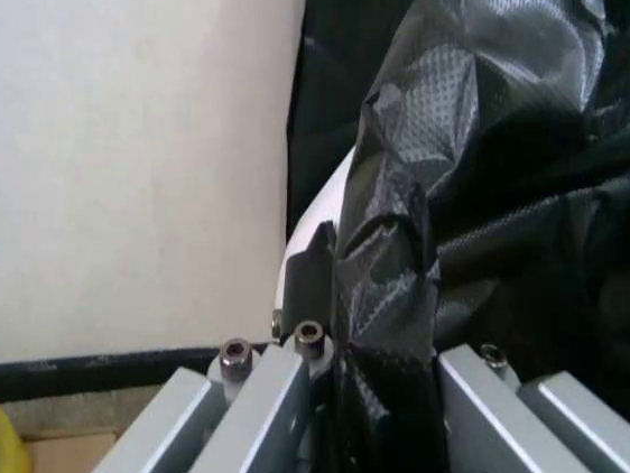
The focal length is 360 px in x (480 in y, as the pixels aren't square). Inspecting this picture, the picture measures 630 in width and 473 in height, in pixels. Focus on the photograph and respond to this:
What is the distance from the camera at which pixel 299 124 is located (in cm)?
29.7

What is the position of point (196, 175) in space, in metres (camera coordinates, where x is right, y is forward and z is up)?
(-0.117, 0.358, 0.045)

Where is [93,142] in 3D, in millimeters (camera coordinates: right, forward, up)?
(-199, 321, 63)

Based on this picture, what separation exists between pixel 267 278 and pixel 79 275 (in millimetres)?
208

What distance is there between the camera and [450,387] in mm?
82

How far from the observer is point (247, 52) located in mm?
310

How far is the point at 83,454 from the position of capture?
378 mm

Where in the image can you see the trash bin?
[327, 198]

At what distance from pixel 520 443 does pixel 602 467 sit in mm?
17

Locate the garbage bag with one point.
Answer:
(488, 177)

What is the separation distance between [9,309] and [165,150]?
0.242m

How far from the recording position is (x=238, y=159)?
1.178 ft

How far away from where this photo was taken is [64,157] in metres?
0.323

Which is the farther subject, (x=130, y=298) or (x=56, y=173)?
(x=130, y=298)

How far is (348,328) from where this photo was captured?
86 mm

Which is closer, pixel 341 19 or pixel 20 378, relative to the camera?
pixel 341 19

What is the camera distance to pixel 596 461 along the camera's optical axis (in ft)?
0.221

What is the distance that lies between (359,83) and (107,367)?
0.415 metres
